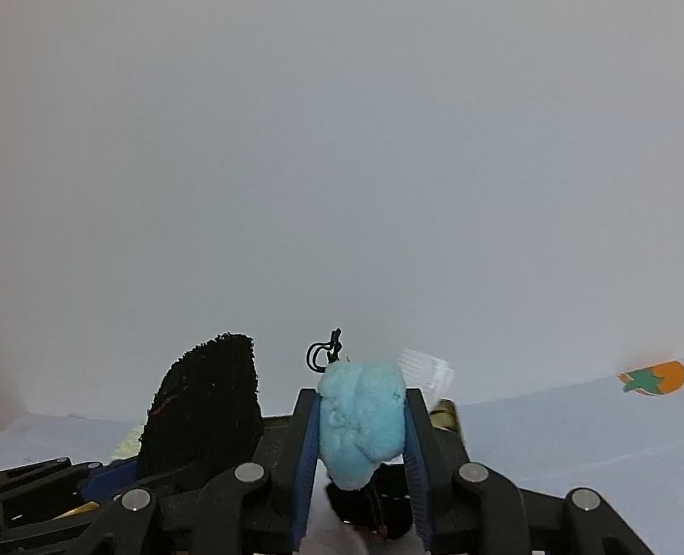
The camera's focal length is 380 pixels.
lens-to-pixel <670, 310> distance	26.5 cm
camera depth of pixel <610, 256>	27.1 cm
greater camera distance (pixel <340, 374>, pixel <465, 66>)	pixel <465, 66>
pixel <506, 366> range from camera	31.5 cm
